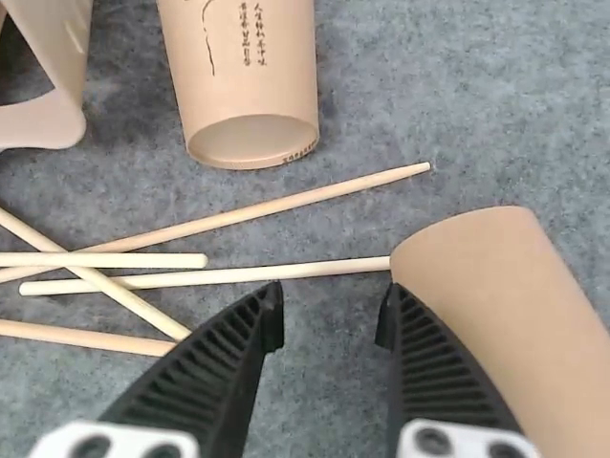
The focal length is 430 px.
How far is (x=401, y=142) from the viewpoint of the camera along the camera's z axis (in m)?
0.197

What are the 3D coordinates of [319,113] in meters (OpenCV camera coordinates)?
(0.007, -0.055, 0.204)

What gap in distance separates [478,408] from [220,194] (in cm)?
13.8

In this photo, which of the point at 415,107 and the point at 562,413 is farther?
the point at 415,107

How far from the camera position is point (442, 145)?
7.72 inches

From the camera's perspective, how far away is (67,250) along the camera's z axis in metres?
0.182

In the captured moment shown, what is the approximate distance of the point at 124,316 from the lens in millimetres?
172

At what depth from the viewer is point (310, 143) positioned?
0.588ft

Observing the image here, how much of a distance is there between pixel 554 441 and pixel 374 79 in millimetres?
166

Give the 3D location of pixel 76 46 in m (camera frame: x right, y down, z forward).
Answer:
(-0.088, -0.071, 0.169)

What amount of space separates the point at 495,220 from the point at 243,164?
4.17 inches

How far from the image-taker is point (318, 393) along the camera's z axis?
0.528ft

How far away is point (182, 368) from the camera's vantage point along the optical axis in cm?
9.5

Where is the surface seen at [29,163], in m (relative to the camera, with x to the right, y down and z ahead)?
(-0.123, -0.030, 0.196)

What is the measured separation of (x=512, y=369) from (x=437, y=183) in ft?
0.322

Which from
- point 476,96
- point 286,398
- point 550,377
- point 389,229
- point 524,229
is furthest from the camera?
point 476,96

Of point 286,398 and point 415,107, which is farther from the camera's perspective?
point 415,107

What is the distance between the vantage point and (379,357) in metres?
0.165

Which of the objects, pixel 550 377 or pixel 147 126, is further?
pixel 147 126

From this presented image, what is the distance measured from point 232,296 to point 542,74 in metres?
0.182

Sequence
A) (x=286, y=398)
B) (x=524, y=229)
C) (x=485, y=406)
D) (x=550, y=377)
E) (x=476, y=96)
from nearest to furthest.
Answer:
(x=485, y=406), (x=550, y=377), (x=524, y=229), (x=286, y=398), (x=476, y=96)

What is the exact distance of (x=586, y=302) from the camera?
0.406ft
